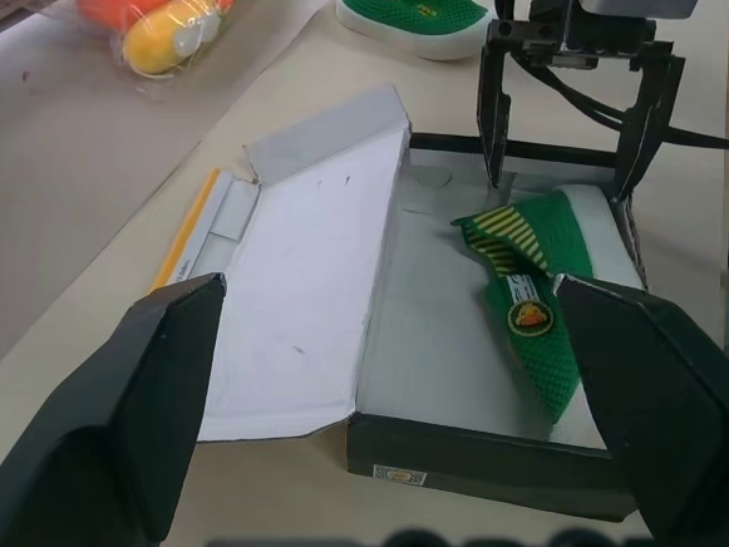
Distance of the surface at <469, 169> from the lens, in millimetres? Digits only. 295
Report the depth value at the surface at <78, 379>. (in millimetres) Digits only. 63
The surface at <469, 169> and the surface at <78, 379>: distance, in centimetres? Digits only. 26.4
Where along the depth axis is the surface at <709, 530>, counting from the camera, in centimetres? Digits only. 6.5
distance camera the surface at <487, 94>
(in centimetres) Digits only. 25.3
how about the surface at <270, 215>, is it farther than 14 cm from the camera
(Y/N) Y.
